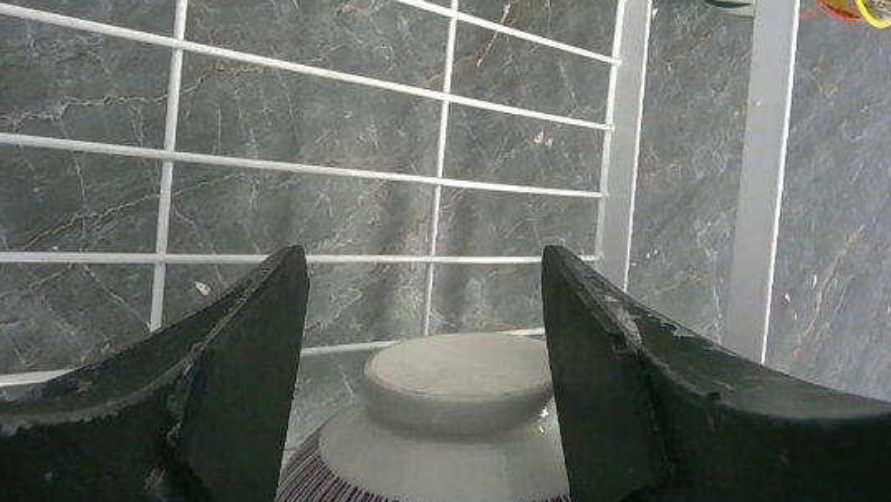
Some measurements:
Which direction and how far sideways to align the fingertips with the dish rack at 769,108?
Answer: 0.116 metres to the right
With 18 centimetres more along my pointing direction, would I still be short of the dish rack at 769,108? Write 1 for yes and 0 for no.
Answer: 0
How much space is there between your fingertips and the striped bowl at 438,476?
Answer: roughly 0.051 metres
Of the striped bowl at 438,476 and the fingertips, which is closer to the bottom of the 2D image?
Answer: the striped bowl at 438,476
